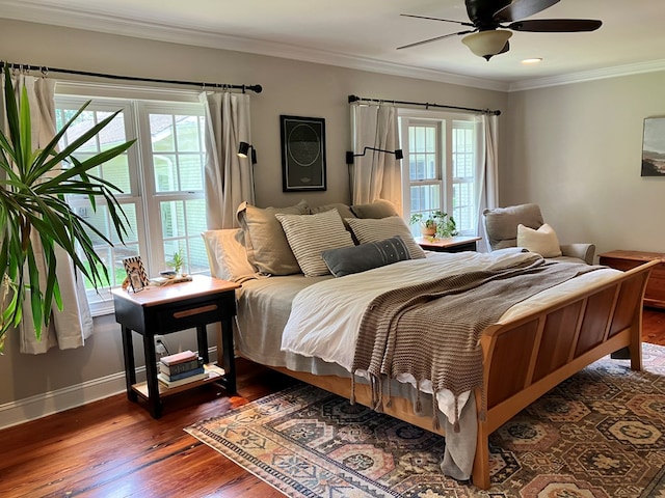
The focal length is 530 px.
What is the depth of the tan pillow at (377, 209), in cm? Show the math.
Edge pixels: (353, 213), (395, 206)
Real size: about 34.5 cm
Apparent size = sqrt((395 - 353)^2 + (213 - 206)^2) = 43 px
Distance from the camera = focal length * real size / apparent size = 530 * 34.5 / 43 = 425.2 cm
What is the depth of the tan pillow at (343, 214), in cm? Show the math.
Edge pixels: (310, 211), (349, 228)
Real size: about 33.4 cm
Apparent size = sqrt((349 - 310)^2 + (228 - 211)^2) = 43 px
Distance from the camera = focal length * real size / apparent size = 530 * 33.4 / 43 = 411.7 cm
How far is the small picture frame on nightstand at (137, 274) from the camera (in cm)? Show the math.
Edge pixels: (136, 255), (136, 292)
Real size: about 21.9 cm
Apparent size = 292 - 255 = 37 px
Distance from the camera = focal length * real size / apparent size = 530 * 21.9 / 37 = 313.7 cm
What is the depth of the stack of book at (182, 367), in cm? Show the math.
Edge pixels: (157, 376), (203, 362)
Real size: about 29.8 cm
Apparent size = sqrt((203 - 157)^2 + (376 - 362)^2) = 48 px
Distance from the camera = focal length * real size / apparent size = 530 * 29.8 / 48 = 329.0 cm
